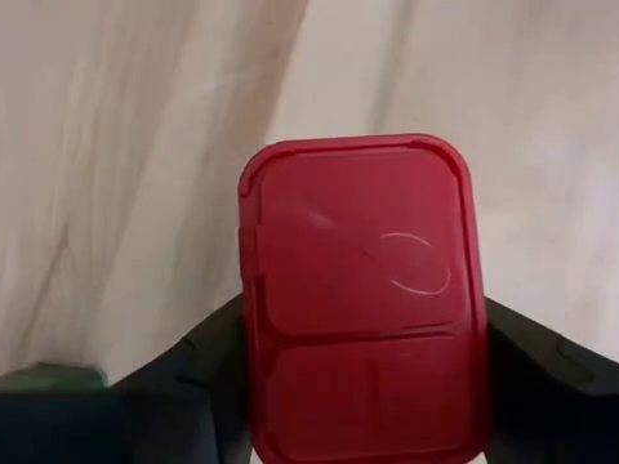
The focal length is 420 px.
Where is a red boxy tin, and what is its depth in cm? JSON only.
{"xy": [361, 266], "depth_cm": 7.6}
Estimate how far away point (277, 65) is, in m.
0.18
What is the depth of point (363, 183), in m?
0.08
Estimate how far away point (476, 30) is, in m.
0.19
